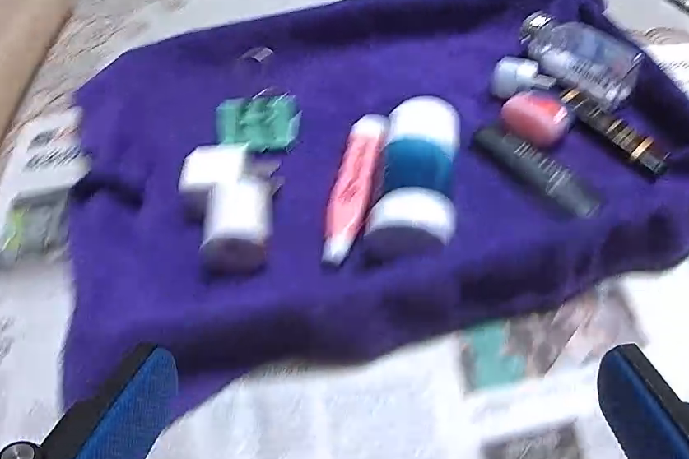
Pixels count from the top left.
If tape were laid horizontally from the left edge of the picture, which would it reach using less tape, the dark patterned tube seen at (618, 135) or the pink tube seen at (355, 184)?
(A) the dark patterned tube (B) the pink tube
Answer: (B) the pink tube
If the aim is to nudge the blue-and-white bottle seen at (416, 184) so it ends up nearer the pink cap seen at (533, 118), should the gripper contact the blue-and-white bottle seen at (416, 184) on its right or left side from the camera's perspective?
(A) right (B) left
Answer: (B) left
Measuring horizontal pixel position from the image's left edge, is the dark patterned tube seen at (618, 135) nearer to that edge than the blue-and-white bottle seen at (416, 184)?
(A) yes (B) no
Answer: (B) no
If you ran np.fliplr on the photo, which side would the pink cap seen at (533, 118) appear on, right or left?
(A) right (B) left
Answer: (B) left
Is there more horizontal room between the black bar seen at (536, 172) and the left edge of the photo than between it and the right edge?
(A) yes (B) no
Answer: (A) yes
